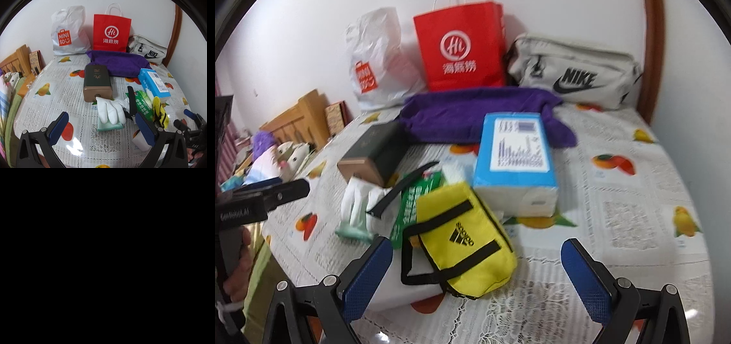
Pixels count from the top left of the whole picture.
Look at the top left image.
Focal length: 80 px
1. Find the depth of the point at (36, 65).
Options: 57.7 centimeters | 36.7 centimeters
57.7 centimeters
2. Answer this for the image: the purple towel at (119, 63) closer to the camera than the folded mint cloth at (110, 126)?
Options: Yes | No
No
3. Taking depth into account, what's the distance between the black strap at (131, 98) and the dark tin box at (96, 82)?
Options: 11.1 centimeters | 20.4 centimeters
11.1 centimeters
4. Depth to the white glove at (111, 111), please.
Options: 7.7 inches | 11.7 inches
7.7 inches
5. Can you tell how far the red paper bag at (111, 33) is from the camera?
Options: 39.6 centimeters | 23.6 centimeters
39.6 centimeters
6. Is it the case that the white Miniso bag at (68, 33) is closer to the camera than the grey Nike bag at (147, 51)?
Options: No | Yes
Yes
